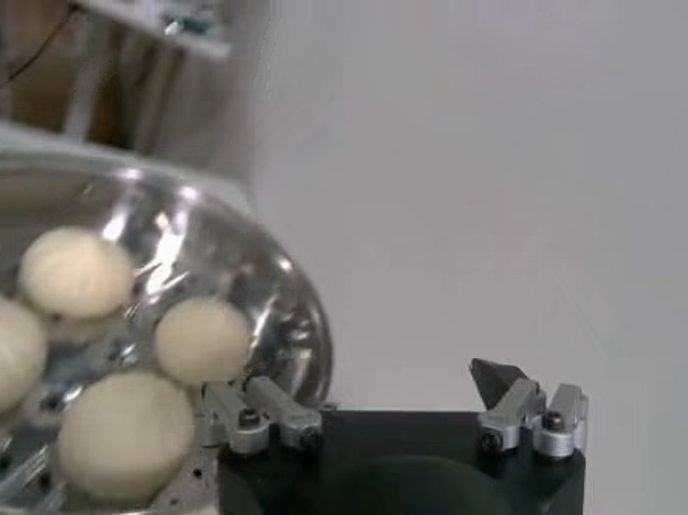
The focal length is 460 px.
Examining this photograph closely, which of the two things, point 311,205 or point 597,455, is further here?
point 311,205

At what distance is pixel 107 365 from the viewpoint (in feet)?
1.119

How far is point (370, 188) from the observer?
0.619m

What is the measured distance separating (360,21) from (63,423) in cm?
64.3

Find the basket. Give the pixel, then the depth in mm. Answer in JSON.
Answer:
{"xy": [290, 315], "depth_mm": 396}

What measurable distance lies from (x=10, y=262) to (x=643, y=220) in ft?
1.601

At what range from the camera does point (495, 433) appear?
14.6 cm

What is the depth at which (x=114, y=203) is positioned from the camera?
42.2cm

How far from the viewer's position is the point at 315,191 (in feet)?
2.421

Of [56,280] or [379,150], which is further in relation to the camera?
[379,150]

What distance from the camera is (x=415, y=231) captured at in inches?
21.17

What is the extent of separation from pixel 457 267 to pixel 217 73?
100.6cm

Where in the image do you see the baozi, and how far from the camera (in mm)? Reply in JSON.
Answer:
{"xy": [76, 270], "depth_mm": 343}

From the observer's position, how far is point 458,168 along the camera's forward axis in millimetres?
494

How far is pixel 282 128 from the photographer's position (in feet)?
2.854

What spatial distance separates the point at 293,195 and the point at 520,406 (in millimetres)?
673

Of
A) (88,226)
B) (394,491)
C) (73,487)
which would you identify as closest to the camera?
(394,491)

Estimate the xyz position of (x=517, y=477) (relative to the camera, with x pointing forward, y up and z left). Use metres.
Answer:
(0.131, -0.064, -0.051)

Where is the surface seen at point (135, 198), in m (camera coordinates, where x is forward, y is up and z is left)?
(0.425, 0.054, 0.190)
